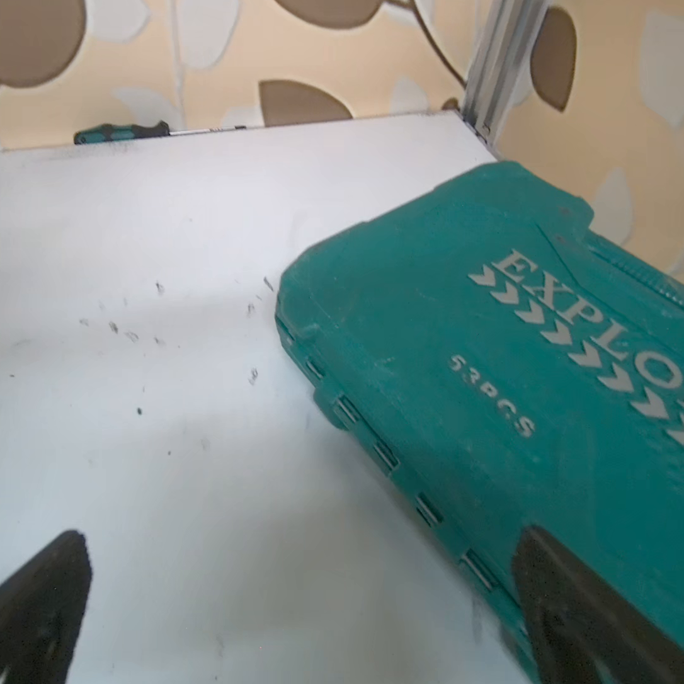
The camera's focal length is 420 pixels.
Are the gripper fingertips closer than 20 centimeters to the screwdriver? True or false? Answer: False.
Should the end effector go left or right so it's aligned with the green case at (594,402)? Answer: Right.
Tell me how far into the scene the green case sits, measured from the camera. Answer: About 16.9 centimeters.
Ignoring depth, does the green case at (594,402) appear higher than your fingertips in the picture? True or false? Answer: True.
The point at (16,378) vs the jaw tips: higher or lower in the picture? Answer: Higher.
